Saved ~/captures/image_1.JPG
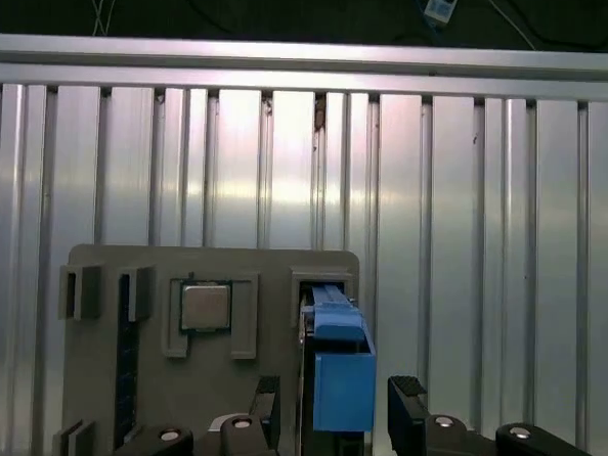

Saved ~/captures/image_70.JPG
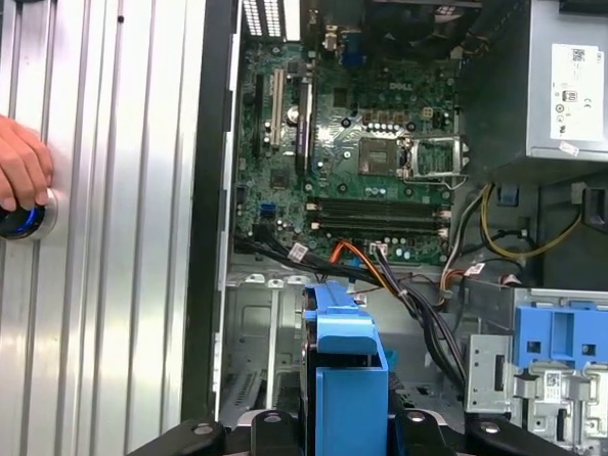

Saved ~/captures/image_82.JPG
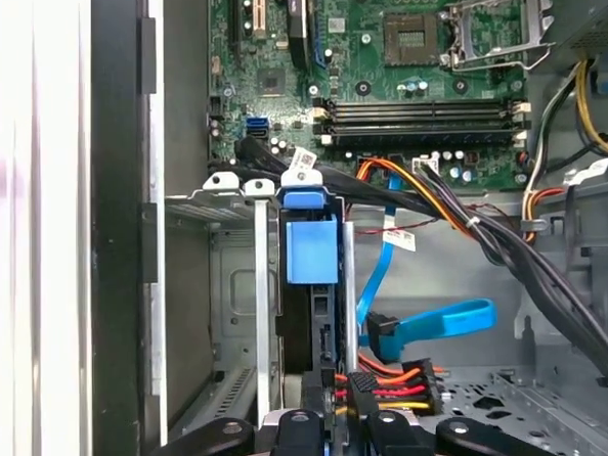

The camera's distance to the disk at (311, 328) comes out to 173 mm.
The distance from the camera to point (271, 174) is 256 mm.
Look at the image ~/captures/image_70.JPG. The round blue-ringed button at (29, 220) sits 446 mm from the camera.
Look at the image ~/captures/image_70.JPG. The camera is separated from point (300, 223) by 457 mm.
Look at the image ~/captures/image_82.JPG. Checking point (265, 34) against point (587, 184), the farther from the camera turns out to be point (265, 34).
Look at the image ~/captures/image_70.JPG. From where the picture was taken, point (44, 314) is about 470 mm away.
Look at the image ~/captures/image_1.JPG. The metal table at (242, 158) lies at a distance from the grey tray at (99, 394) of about 197 mm.
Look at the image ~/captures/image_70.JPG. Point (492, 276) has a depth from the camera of 429 mm.
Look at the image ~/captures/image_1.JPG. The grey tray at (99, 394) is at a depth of 284 mm.
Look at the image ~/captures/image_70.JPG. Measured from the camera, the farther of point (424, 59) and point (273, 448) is point (424, 59).
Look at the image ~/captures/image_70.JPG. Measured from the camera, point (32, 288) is 474 mm away.
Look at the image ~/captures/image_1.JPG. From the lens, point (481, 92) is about 305 mm away.
